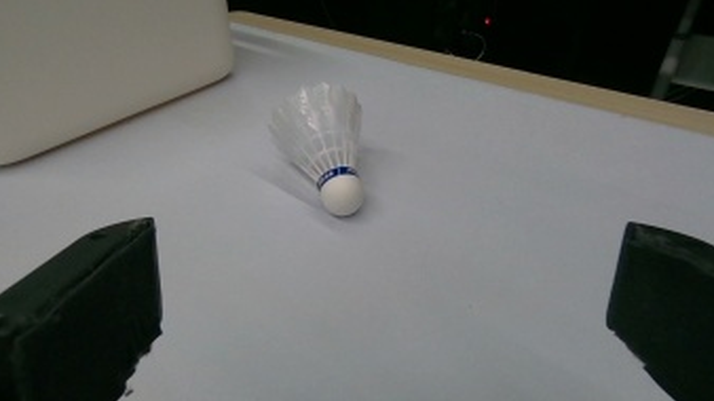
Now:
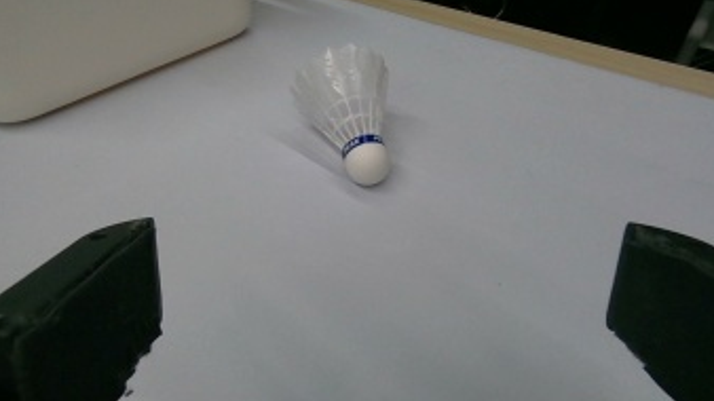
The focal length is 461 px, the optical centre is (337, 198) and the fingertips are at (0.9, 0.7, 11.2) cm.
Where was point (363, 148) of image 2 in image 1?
[337, 180]
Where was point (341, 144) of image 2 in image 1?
[316, 177]
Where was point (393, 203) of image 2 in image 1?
[369, 232]
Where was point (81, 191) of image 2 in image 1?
[63, 228]
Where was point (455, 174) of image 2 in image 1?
[428, 203]
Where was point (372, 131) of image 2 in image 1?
[346, 164]
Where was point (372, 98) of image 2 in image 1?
[345, 132]
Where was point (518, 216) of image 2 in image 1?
[491, 241]
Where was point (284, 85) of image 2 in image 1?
[263, 124]
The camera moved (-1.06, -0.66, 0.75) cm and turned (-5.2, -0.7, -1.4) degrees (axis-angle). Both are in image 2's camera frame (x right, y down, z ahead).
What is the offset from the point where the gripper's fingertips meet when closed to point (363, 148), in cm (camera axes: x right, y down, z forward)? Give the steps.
In image 1: (337, 180)
Lens distortion: small
Corrected for the turn = (337, 180) rotated by (5.2, 0.7, 1.4) degrees = (344, 138)
Disparity in x = 344 - 363 = -19 px
Pixels from centre = 344 - 337 = 7 px
Depth = (focal length * move right - pixels from centre * move ahead) / disparity = (461 * (-1.06) - 7 * 0.75) / (-19) = (-488.66 - 5.25) / (-19) = -493.91 / (-19) = 26.0 cm
Right of the camera = (x - centre x) * depth / focal length = (363 - 337) * 26.0 / 461 = 1.5 cm
Down from the camera = (y - centre y) * depth / focal length = (148 - 198) * 26.0 / 461 = -2.8 cm
Offset = (right, down, depth) - fingertips = (1.5, -2.8, 26.0) - (0.9, 0.7, 11.2) = (0.6, -3.5, 14.8) cm
Between the fingers? no
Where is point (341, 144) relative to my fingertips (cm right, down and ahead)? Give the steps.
In image 1: (316, 177)
Lens distortion: small
Corrected for the turn = (316, 177) rotated by (5.2, 0.7, 1.4) degrees = (323, 134)
Disparity in x = 323 - 341 = -18 px
Pixels from centre = 323 - 337 = -14 px
Depth = (focal length * move right - pixels from centre * move ahead) / disparity = (461 * (-1.06) - (-14) * 0.75) / (-18) = (-488.66 - (-10.5)) / (-18) = -478.16 / (-18) = 26.6 cm
Right of the camera = (x - centre x) * depth / focal length = (341 - 337) * 26.6 / 461 = 0.2 cm
Down from the camera = (y - centre y) * depth / focal length = (144 - 198) * 26.6 / 461 = -3.1 cm
Offset = (right, down, depth) - fingertips = (0.2, -3.1, 26.6) - (0.9, 0.7, 11.2) = (-0.7, -3.8, 15.4) cm
Between the fingers? no
